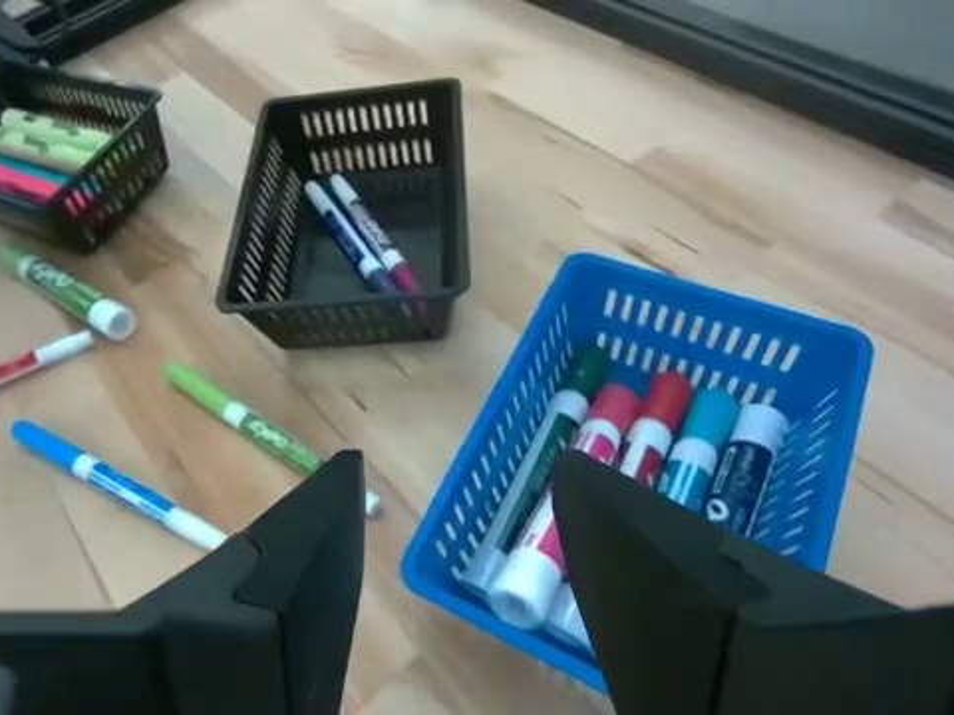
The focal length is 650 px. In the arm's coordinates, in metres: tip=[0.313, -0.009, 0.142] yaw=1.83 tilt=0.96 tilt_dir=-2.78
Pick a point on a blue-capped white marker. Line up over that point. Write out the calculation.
Blue-capped white marker: at (48, 445)
Going straight down, the gripper lands at: (480, 615)
Gap right in the image ≈ -0.204 m
Gap up in the image ≈ 0.093 m
Image right, in the arm's axes = (cos(yaw), sin(yaw)) = (cos(1.83), sin(1.83)) = (-0.256, 0.967)
Image up, in the arm's axes = (-sin(yaw), cos(yaw)) = (-0.967, -0.256)
Move = gap right * image right + gap up * image up = -0.204 * (-0.256, 0.967) + 0.093 * (-0.967, -0.256) = (-0.038, -0.221) m
Goal = tip + move = (0.313, -0.009) + (-0.038, -0.221) = (0.275, -0.230) m
Distance to move = sqrt((-0.038)^2 + (-0.221)^2) = 0.224 m
Already lined up (within 0.02 m)? 0.224 >= 0.02, so no
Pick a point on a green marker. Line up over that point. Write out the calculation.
Green marker: at (185, 378)
Going straight down, the gripper lands at: (480, 615)
Gap right in the image ≈ -0.140 m
Gap up in the image ≈ 0.127 m
Image right, in the arm's axes = (cos(yaw), sin(yaw)) = (cos(1.83), sin(1.83)) = (-0.256, 0.967)
Image up, in the arm's axes = (-sin(yaw), cos(yaw)) = (-0.967, -0.256)
Move = gap right * image right + gap up * image up = -0.140 * (-0.256, 0.967) + 0.127 * (-0.967, -0.256) = (-0.087, -0.168) m
Goal = tip + move = (0.313, -0.009) + (-0.087, -0.168) = (0.226, -0.177) m
Distance to move = sqrt((-0.087)^2 + (-0.168)^2) = 0.189 m
Already lined up (within 0.02 m)? 0.189 >= 0.02, so no
